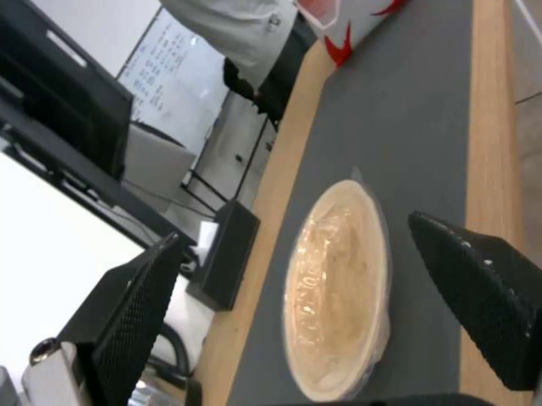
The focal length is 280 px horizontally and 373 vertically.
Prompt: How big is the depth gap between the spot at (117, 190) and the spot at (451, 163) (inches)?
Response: Approximately 18.2 inches

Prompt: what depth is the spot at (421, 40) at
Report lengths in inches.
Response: Approximately 18.9 inches

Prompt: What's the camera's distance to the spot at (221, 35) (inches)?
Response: Approximately 47.3 inches

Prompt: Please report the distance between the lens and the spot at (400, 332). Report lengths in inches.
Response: Approximately 11.1 inches

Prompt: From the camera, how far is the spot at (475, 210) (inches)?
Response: Approximately 10.6 inches

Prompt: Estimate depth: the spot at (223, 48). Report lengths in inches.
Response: Approximately 49.0 inches

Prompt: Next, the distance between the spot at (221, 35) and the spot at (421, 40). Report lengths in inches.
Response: Approximately 36.9 inches

